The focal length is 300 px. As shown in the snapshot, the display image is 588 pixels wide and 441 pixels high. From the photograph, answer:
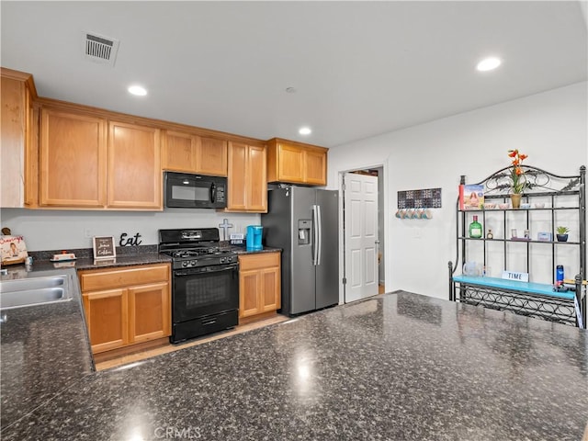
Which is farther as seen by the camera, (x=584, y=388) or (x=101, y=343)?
(x=101, y=343)

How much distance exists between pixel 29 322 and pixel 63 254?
6.87ft

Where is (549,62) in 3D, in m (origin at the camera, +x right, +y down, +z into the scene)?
(1.76, -1.08, 2.05)

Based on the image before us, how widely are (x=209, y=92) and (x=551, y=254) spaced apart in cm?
314

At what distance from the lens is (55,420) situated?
1.90 feet

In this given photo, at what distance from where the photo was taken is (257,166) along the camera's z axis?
160 inches

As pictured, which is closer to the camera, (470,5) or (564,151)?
(470,5)

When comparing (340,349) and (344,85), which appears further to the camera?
(344,85)

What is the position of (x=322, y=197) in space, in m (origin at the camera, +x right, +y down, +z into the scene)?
(0.39, -0.32, 4.13)

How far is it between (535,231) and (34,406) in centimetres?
325

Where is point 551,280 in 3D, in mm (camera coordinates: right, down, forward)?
(2125, 496, 2465)

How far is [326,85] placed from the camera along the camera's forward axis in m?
2.40

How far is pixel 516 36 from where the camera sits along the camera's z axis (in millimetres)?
1755

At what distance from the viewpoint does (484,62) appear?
6.72 ft

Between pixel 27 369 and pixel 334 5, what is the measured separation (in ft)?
6.09

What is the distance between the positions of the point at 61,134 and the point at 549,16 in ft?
12.2

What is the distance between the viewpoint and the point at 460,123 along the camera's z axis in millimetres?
3021

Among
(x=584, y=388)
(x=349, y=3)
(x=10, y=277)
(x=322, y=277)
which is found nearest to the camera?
(x=584, y=388)

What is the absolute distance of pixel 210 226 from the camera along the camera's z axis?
3977 millimetres

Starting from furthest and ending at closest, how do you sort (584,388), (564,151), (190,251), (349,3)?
(190,251), (564,151), (349,3), (584,388)

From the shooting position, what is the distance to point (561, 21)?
164 cm

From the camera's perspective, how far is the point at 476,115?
2906 mm

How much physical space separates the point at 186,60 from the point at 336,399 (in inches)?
84.6
